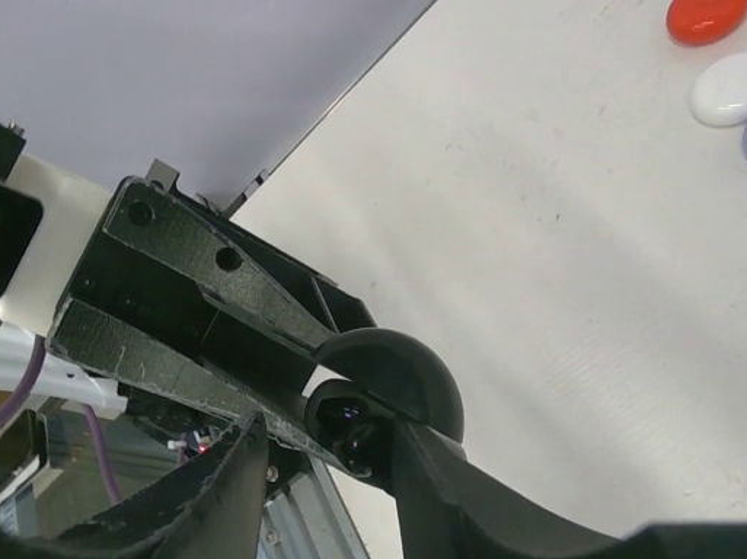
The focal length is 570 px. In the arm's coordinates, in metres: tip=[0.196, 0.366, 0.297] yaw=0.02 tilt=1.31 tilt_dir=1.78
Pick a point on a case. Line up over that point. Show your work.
Case: pixel (370, 424)
Spot straight below the gripper: (345, 425)
Gap right in the picture ≈ 0.008 m
Gap up in the picture ≈ -0.001 m
Picture right, in the arm's axes = (cos(yaw), sin(yaw)) = (cos(0.02), sin(0.02)) = (1.000, 0.020)
Picture up, in the arm's axes = (-sin(yaw), cos(yaw)) = (-0.020, 1.000)
Move = gap right · picture right + gap up · picture up = 0.008 · (1.000, 0.020) + (-0.001) · (-0.020, 1.000) = (0.008, -0.001) m
New position = tip + move = (0.196, 0.366) + (0.008, -0.001) = (0.204, 0.365) m
Length of the move = √(0.008² + (-0.001)²) = 0.008 m
Lined up to begin with (within 0.02 m)? 0.008 < 0.02, so yes
